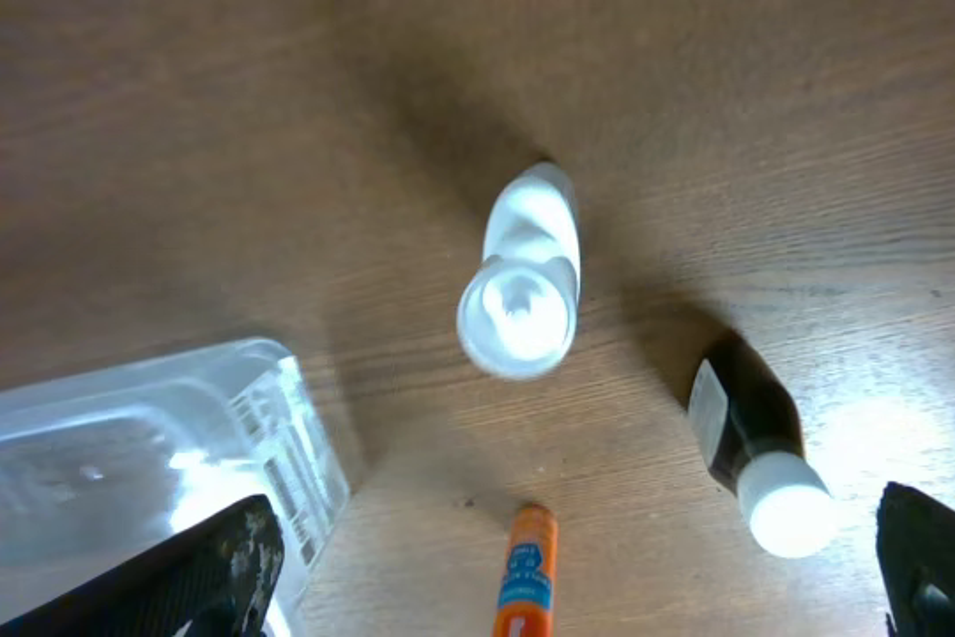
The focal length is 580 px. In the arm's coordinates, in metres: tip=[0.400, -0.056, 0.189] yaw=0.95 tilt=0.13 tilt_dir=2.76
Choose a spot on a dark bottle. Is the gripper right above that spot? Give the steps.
Dark bottle: pixel (743, 414)
Going straight down, the gripper lands at: (563, 376)
Error right in the picture: about 0.072 m
Error up in the picture: about -0.046 m
Picture right, in the arm's axes = (cos(yaw), sin(yaw)) = (cos(0.95), sin(0.95)) = (0.582, 0.813)
Picture up, in the arm's axes = (-sin(yaw), cos(yaw)) = (-0.813, 0.582)
Move = error right * picture right + error up * picture up = 0.072 * (0.582, 0.813) + (-0.046) * (-0.813, 0.582) = (0.079, 0.032) m
New position = tip + move = (0.400, -0.056) + (0.079, 0.032) = (0.479, -0.024) m
Distance to move = sqrt(0.079^2 + 0.032^2) = 0.085 m
Lined up (within 0.02 m)? 0.085 >= 0.02, so no
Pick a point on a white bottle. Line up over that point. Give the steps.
White bottle: pixel (522, 291)
Going straight down, the gripper lands at: (563, 376)
Error right in the picture: about -0.010 m
Error up in the picture: about 0.024 m
Picture right, in the arm's axes = (cos(yaw), sin(yaw)) = (cos(0.95), sin(0.95)) = (0.582, 0.813)
Picture up, in the arm's axes = (-sin(yaw), cos(yaw)) = (-0.813, 0.582)
Move = error right * picture right + error up * picture up = -0.010 * (0.582, 0.813) + 0.024 * (-0.813, 0.582) = (-0.025, 0.006) m
New position = tip + move = (0.400, -0.056) + (-0.025, 0.006) = (0.375, -0.050) m
Distance to move = sqrt((-0.025)^2 + 0.006^2) = 0.026 m
Already lined up (within 0.02 m)? 0.026 >= 0.02, so no
